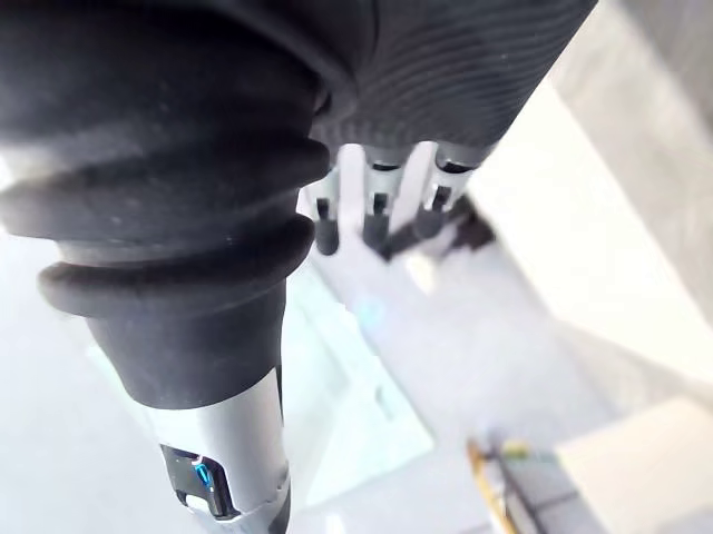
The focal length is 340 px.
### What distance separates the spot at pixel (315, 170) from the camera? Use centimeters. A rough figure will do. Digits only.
6

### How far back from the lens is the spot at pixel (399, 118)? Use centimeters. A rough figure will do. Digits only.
9

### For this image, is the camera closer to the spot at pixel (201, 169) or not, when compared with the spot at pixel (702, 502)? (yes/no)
Yes.

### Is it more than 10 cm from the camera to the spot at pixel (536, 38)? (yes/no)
No.

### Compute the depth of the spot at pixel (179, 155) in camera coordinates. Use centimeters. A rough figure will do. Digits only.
5

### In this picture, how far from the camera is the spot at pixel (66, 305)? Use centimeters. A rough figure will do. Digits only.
6

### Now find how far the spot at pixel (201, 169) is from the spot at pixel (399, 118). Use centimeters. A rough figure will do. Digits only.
6

